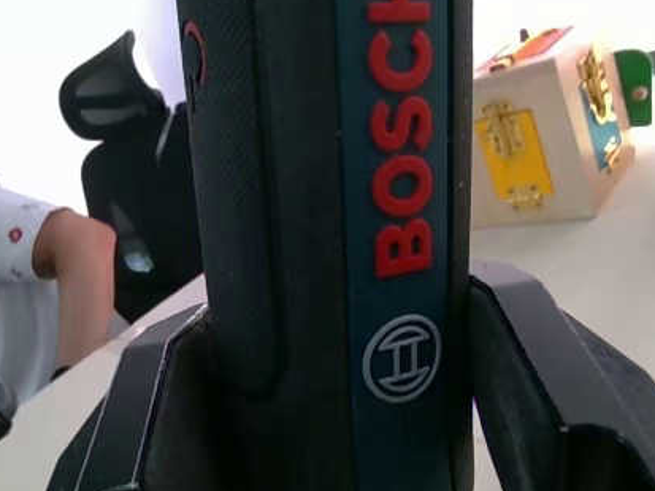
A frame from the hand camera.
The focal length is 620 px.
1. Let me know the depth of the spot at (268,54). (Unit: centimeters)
6.6
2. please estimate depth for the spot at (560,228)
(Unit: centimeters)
54.6
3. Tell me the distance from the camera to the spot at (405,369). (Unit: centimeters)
7.7
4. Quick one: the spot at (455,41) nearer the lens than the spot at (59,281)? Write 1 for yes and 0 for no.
1
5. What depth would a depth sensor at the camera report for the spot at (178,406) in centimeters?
7.1
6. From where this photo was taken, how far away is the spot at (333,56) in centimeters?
6.6
